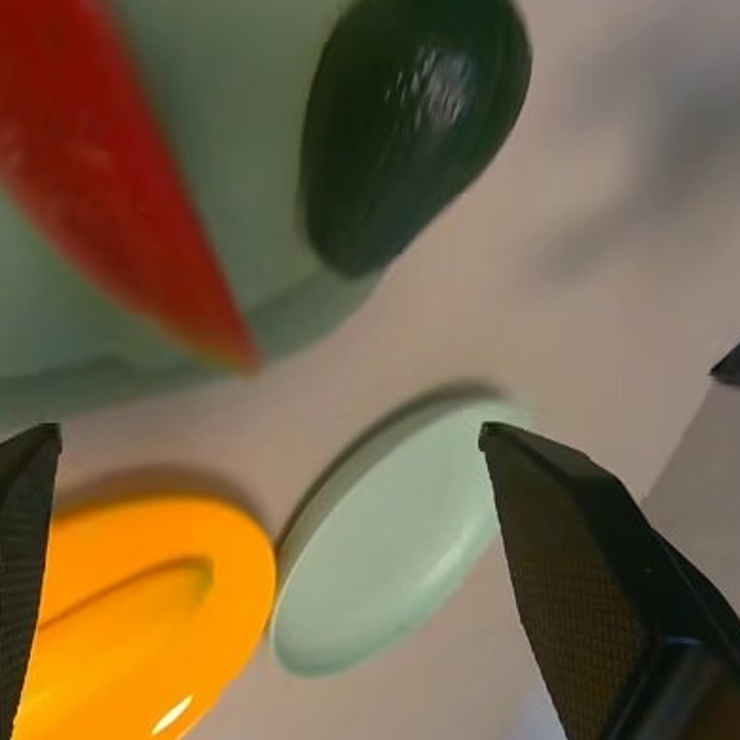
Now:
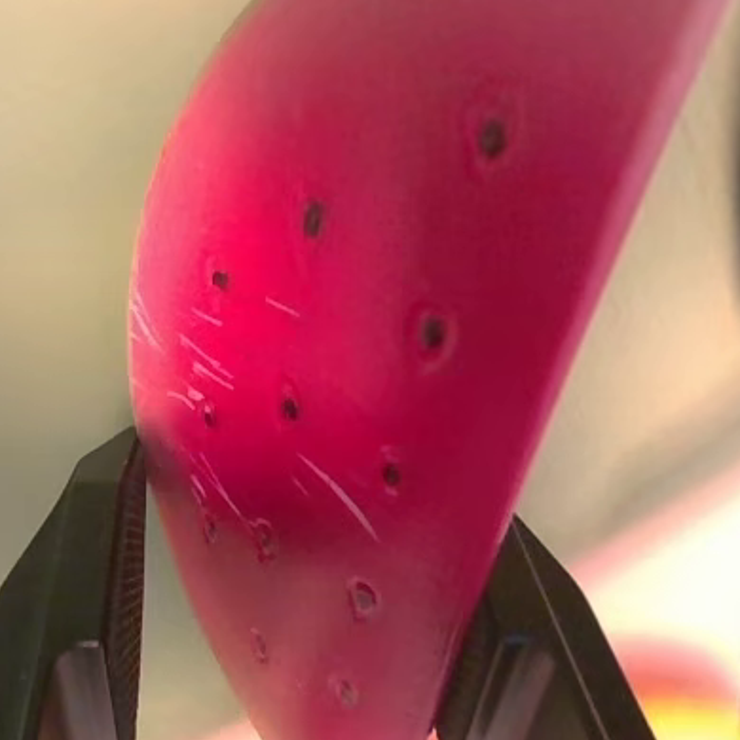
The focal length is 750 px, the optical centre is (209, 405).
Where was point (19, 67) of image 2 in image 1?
out of view
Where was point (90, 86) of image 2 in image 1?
out of view
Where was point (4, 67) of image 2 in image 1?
out of view
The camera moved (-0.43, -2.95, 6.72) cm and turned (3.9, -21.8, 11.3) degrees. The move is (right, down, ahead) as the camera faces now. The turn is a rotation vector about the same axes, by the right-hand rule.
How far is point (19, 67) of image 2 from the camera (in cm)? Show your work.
In image 1: out of view, so can't triangulate
Depth ~ 11.0 cm
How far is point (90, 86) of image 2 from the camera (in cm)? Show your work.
In image 1: out of view, so can't triangulate
Depth ~ 11.4 cm
